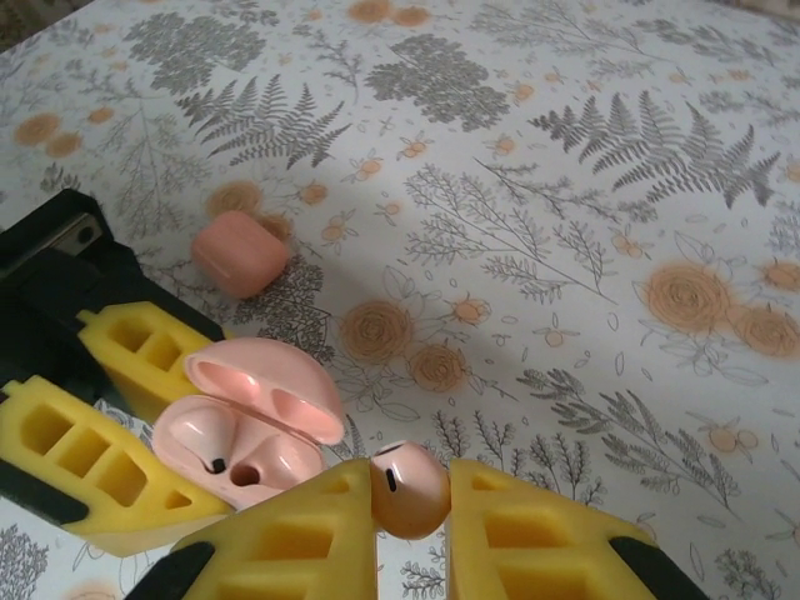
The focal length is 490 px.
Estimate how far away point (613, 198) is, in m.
0.306
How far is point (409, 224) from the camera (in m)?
0.313
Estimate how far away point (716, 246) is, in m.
0.281
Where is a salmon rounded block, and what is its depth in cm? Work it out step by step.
Pixel: (240, 254)
Edges: (213, 280), (264, 229)
Apparent size = √((264 - 213)² + (280 - 229)²) = 72 px
Physical size ≈ 4.3 cm
Depth = focal length × physical size / apparent size = 490 × 4.3 / 72 = 29.3 cm
